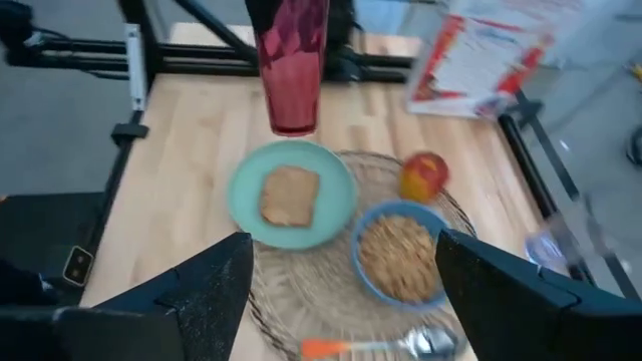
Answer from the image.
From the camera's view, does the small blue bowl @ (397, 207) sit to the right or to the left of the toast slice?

right

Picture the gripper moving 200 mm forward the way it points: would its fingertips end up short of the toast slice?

yes

